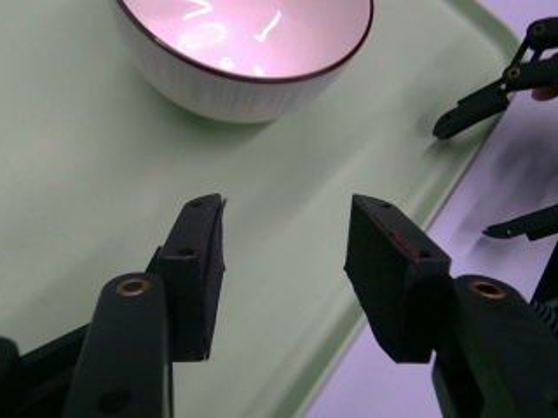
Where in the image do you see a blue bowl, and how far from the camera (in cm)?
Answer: I don't see the blue bowl anywhere in the frame.
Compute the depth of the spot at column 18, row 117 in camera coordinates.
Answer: 17.0 cm.
